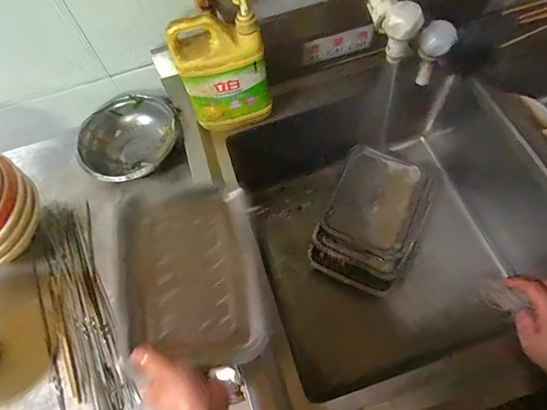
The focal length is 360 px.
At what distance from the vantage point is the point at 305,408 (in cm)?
50.9

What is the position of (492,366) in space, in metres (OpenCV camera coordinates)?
(0.315, 0.232, 0.520)

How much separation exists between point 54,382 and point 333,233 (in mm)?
606

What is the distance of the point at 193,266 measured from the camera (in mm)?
522

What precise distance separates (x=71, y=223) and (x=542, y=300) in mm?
819

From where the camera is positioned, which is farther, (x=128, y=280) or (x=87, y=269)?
(x=87, y=269)

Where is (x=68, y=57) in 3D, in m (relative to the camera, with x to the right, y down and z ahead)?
(-0.488, -0.352, 0.862)

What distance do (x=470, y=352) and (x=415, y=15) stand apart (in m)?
0.48

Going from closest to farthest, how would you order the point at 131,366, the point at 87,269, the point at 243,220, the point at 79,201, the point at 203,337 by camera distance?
the point at 131,366
the point at 203,337
the point at 243,220
the point at 87,269
the point at 79,201

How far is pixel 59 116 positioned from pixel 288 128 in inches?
22.28

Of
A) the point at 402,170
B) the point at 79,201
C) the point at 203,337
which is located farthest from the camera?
the point at 402,170

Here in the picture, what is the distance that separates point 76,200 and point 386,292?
70.4 cm

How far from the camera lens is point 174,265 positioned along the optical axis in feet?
1.70

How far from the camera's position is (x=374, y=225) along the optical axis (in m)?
0.88

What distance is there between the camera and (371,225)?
2.888ft

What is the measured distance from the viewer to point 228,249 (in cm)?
53.1

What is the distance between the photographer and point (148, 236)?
518 mm

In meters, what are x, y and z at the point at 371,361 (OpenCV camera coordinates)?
(0.221, 0.352, 0.814)

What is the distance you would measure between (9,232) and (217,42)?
0.49 metres

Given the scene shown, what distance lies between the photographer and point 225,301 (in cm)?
51.4

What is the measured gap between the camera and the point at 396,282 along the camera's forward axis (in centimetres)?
80.8

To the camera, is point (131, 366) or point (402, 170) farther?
point (402, 170)

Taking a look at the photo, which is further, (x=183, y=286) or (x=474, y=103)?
(x=474, y=103)
